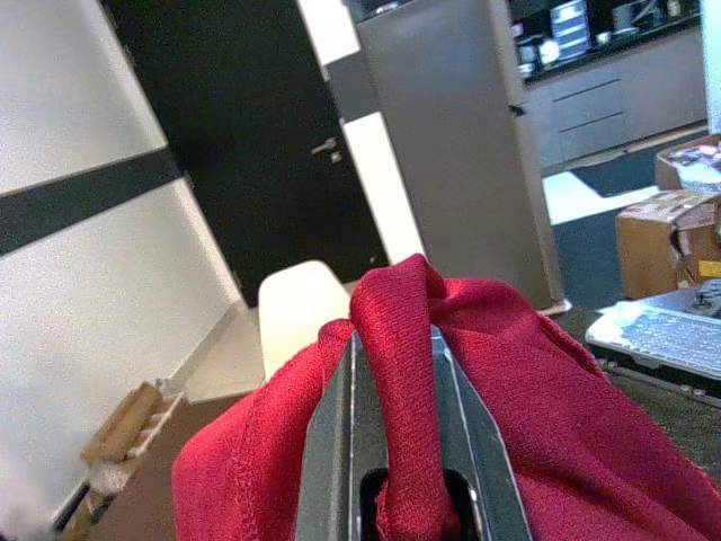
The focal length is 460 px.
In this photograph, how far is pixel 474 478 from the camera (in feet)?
0.215

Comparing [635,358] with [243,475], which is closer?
[243,475]

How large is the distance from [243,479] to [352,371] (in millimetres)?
42

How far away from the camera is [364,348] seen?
0.285 ft

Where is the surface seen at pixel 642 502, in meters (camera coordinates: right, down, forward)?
(0.054, 0.044, 0.088)

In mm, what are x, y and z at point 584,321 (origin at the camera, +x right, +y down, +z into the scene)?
(311, 67, 637)

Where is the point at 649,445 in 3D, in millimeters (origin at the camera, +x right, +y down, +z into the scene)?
(66, 39, 105)

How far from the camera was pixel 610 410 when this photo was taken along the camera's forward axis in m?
0.105

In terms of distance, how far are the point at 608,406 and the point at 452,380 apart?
0.163 ft

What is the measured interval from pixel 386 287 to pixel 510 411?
1.44 inches

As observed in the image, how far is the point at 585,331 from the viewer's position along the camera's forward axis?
0.607 m

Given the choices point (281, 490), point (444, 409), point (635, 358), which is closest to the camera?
point (444, 409)

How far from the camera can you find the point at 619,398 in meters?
0.109

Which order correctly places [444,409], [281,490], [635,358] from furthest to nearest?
[635,358]
[281,490]
[444,409]

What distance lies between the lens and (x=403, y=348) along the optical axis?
3.17 inches

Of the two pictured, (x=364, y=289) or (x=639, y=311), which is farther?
(x=639, y=311)

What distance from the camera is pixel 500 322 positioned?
0.138 m

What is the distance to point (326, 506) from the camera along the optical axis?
6.4cm

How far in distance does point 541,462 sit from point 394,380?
3.8 cm

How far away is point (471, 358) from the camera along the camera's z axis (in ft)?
0.345

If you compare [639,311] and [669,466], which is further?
[639,311]

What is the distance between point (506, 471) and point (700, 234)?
6.447 ft
